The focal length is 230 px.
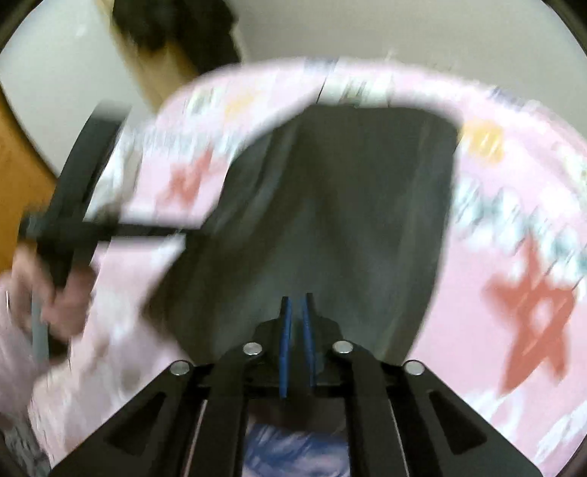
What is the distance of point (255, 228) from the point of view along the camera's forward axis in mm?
227

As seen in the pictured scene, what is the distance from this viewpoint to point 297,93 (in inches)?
19.80

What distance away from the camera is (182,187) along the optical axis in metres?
0.394

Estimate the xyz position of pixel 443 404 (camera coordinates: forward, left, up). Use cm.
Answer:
(4.4, -4.3, -4.6)

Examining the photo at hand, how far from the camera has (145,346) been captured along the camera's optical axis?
22.9cm

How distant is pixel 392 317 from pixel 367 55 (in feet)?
5.298

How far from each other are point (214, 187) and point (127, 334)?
0.872ft

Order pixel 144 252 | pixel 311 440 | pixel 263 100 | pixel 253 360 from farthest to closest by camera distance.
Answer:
pixel 263 100
pixel 144 252
pixel 311 440
pixel 253 360

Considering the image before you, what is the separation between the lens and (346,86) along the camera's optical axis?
0.465m

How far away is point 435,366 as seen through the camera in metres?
0.148

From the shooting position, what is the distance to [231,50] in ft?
4.413

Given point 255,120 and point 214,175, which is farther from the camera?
point 255,120

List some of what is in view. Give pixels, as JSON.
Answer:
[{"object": "wooden door", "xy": [10, 182]}, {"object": "pink sleeve", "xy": [8, 366]}]

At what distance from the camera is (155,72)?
3.860 ft

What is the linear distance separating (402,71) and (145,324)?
2.559 ft

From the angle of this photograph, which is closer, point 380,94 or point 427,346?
point 427,346

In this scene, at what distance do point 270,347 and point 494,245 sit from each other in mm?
251

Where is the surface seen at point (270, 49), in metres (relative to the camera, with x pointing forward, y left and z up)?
(1.429, 0.186, 1.518)
